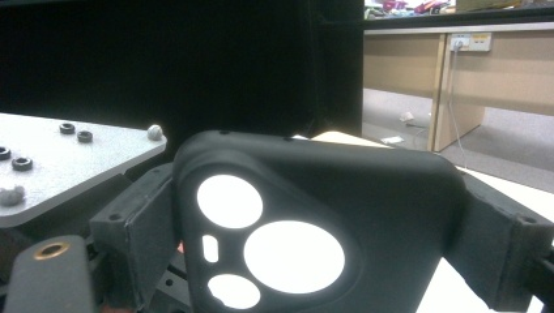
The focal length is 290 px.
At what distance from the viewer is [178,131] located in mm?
1232

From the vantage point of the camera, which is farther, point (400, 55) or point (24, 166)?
point (400, 55)

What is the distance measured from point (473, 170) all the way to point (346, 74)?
2.760 feet

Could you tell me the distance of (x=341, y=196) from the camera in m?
0.08

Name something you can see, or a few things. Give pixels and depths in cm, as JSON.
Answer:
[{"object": "black phone case", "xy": [312, 221], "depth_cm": 8.0}]

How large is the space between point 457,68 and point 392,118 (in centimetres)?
82.5

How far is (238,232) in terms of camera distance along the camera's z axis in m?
0.08

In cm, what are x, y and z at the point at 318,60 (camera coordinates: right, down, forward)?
(21.2, -49.7, 146.2)

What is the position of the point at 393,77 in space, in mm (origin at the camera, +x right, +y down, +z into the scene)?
(713, -484, 1726)

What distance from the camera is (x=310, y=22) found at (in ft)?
4.50

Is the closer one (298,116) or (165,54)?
(165,54)

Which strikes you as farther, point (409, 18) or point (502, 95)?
point (502, 95)

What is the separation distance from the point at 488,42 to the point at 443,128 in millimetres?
509

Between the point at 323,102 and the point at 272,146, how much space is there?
1.54 meters

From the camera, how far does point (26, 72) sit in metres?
0.88

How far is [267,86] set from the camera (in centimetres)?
144.1

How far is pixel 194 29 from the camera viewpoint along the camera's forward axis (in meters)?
1.16

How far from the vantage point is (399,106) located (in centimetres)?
241.9
